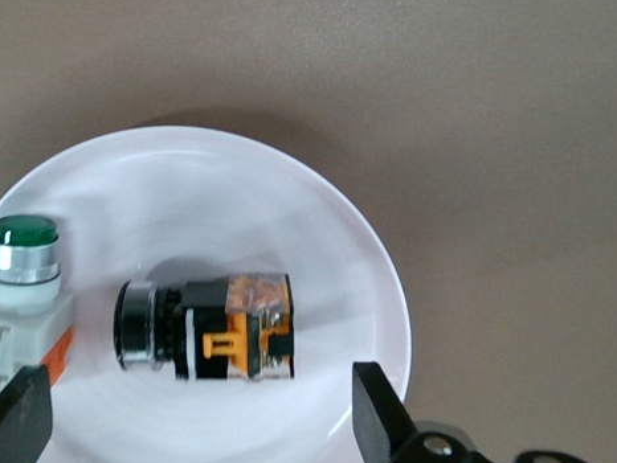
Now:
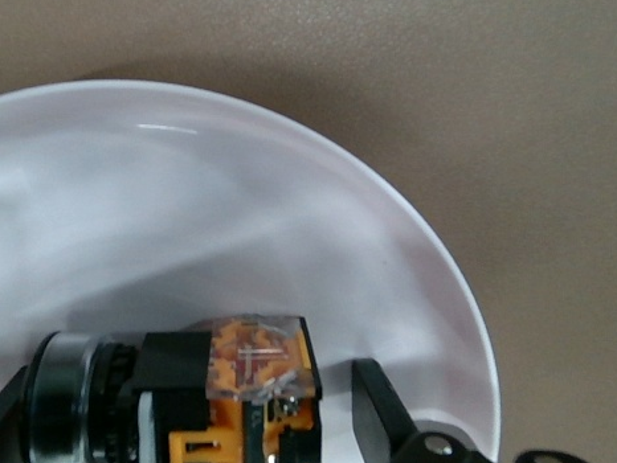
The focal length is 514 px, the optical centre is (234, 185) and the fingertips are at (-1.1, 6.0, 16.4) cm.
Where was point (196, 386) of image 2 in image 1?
[219, 305]
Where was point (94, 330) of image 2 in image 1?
[154, 279]
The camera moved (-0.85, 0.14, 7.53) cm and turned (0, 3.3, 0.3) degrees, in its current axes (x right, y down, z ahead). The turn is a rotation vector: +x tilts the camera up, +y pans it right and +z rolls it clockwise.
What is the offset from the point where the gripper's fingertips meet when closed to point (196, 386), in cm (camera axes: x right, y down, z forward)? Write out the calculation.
In image 1: (219, 305)
Lens distortion: small
With the camera's turn undone = (219, 305) rotated by (0, -3.3, -0.3) degrees = (190, 306)
Disparity in y = 306 - 386 = -80 px
Pixels from centre = 306 - 185 = 121 px
Depth = (focal length * move down - pixels from centre * move ahead) / disparity = (514 * 0.14 - 121 * 7.53) / (-80) = (71.96 - 911.13) / (-80) = -839.17 / (-80) = 10.5 cm
Right of the camera = (x - centre x) * depth / focal length = (196 - 234) * 10.5 / 514 = -0.8 cm
Down from the camera = (y - centre y) * depth / focal length = (386 - 185) * 10.5 / 514 = 4.1 cm
Offset = (right, down, depth) - fingertips = (-0.8, 4.1, 10.5) - (-1.1, 6.0, 16.4) = (0.3, -1.9, -5.9) cm
If I closed now, would that point be between the fingertips? no
